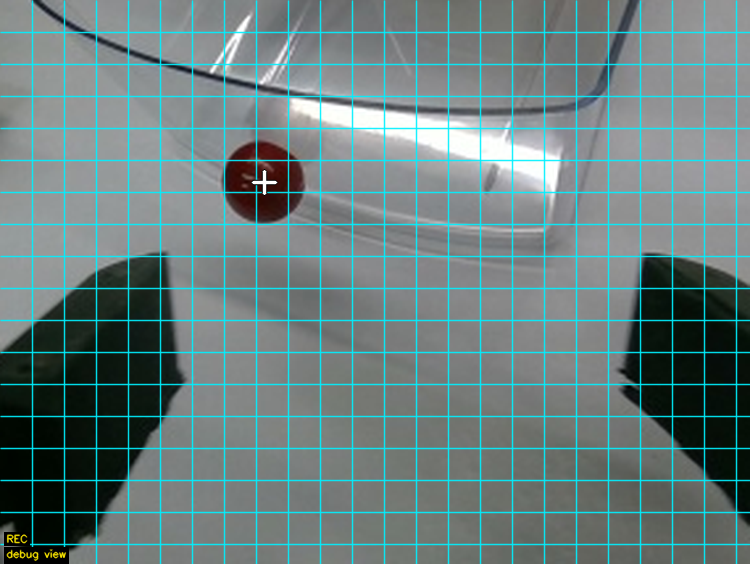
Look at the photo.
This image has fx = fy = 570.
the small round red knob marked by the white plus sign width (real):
1.7 centimeters.
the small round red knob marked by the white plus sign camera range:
11.8 centimeters.
